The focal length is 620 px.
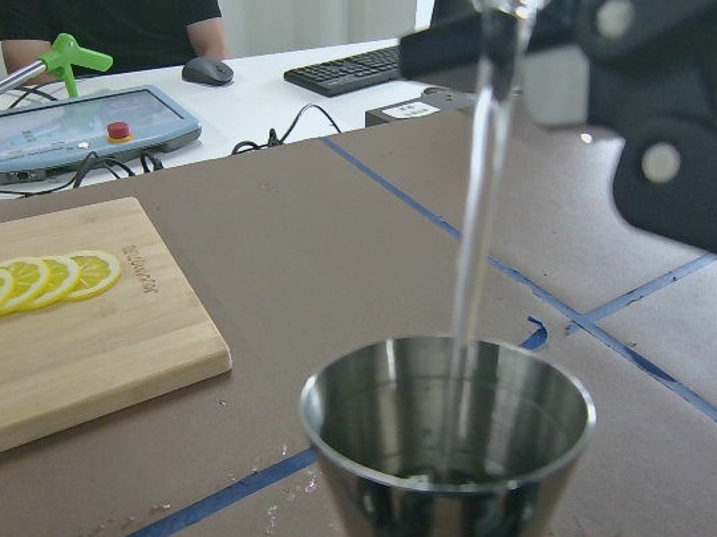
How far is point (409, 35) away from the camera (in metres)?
0.169

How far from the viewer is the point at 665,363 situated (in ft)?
1.361

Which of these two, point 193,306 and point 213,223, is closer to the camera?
point 193,306

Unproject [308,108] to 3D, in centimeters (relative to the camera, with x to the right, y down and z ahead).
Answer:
(-8.9, -28.7, 110.3)

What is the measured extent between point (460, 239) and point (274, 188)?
19.5 centimetres

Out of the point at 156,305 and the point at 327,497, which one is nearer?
the point at 327,497

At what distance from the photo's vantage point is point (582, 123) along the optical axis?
0.143 meters

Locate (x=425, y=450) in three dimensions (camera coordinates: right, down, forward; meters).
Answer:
(0.023, 0.063, 0.214)

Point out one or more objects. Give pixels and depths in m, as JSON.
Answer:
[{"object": "steel cup", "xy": [449, 468], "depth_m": 0.215}]

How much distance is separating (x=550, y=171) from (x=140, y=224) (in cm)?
42.4

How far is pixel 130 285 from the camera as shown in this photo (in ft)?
1.465

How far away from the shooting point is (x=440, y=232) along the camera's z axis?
554 millimetres

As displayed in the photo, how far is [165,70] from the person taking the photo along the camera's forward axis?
1.262m

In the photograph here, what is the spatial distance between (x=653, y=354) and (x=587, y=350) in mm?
46

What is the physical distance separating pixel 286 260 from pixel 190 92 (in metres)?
0.761

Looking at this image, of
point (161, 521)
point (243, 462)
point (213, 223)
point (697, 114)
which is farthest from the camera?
point (213, 223)

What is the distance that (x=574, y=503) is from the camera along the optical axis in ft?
1.062

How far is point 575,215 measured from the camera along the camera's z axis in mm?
586
